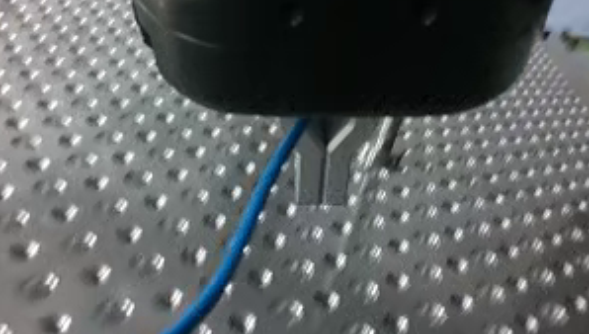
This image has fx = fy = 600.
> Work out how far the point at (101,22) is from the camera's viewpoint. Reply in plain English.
The point at (101,22) sits about 12.8 in away.
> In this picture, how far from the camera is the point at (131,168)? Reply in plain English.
8.0 in.
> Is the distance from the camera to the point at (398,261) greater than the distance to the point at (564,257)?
No
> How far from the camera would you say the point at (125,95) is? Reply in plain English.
Depth: 9.9 in.
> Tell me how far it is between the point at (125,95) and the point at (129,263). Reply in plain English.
Looks like 4.3 in.
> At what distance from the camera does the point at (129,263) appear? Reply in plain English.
About 6.4 in.
